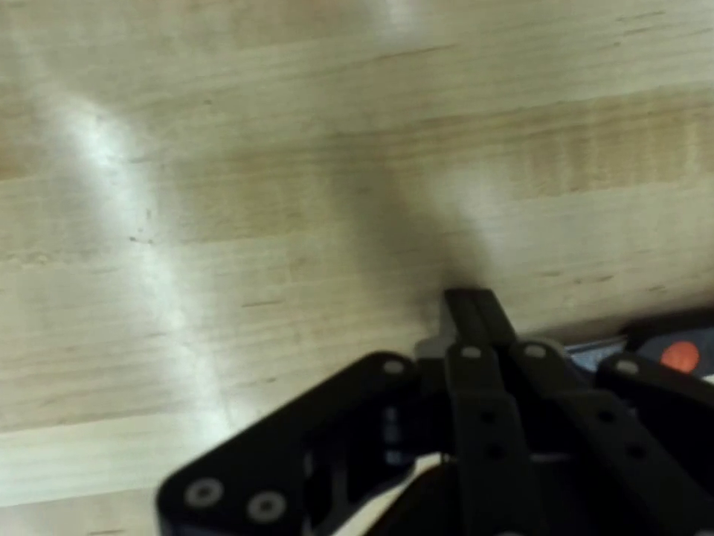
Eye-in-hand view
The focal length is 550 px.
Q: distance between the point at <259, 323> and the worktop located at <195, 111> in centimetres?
It's about 6.5 cm.
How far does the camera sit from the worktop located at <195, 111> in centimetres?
I'd say 15.7 cm.
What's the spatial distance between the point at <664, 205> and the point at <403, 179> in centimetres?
It's about 7.9 cm.
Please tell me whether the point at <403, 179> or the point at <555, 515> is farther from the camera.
The point at <403, 179> sits farther back.
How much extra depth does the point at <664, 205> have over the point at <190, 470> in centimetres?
Something like 7.2 cm.
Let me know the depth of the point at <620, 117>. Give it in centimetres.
15.5 cm.
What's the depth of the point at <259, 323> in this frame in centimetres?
Depth: 17.1 cm.
